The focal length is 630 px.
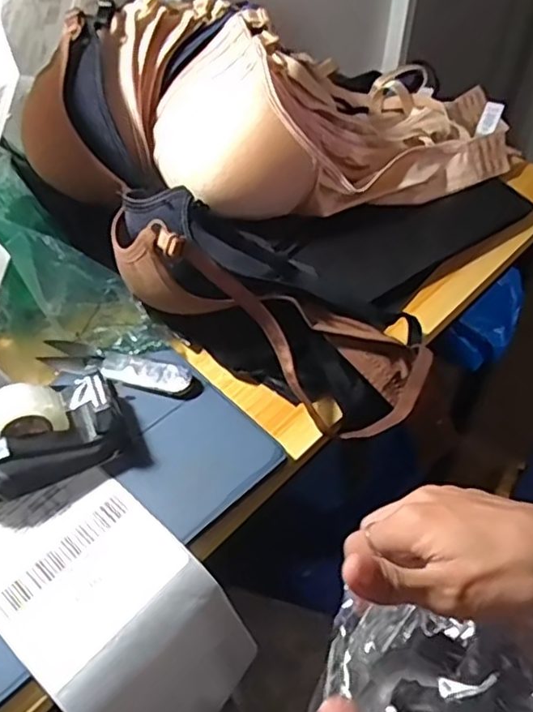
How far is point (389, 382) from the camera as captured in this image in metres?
0.458

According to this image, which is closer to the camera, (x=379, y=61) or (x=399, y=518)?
(x=399, y=518)

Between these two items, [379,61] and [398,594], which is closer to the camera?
[398,594]

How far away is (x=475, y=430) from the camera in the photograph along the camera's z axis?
1099 millimetres

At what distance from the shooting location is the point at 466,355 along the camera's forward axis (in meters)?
0.662

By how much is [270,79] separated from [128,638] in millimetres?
386

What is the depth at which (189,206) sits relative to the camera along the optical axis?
40.6 cm

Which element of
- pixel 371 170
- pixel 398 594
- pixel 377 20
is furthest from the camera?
pixel 377 20

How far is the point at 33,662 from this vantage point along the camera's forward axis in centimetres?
33.1

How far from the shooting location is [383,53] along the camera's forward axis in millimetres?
922

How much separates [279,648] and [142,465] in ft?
0.741

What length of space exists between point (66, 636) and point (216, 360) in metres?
0.213

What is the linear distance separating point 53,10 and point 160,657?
1.572ft

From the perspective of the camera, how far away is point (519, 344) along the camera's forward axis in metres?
1.247

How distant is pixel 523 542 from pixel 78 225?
0.409 metres

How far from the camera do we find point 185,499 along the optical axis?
0.391 metres

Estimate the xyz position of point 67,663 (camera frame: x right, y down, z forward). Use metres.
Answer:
(-0.107, 0.165, 0.332)

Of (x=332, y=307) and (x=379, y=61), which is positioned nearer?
(x=332, y=307)

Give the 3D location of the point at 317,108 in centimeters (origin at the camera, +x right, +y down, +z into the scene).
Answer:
(4.1, -19.9, 51.2)

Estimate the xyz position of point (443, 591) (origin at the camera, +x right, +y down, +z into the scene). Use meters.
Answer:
(0.079, 0.106, 0.280)

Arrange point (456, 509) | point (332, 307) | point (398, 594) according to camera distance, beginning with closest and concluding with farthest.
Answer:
point (398, 594) → point (456, 509) → point (332, 307)

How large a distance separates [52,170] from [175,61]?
0.142m

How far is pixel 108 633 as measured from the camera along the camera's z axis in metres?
0.343
